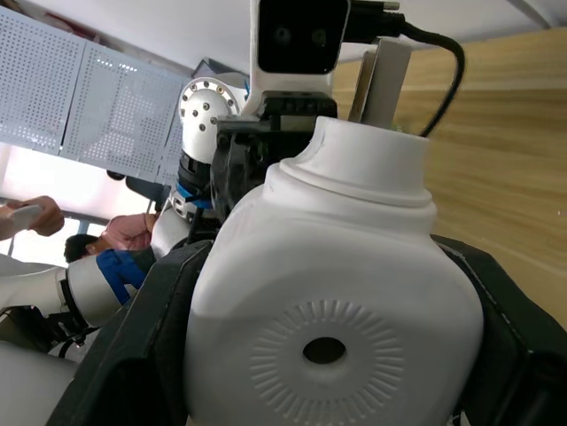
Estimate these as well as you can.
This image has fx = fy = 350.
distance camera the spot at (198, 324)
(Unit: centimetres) 6.5 cm
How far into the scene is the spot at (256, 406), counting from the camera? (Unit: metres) 0.071 m
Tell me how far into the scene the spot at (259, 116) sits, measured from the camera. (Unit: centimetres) 17.3 cm
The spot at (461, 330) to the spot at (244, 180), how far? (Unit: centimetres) 12.3 cm
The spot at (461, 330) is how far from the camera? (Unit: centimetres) 6.4 cm
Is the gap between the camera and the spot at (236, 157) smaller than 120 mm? Nope
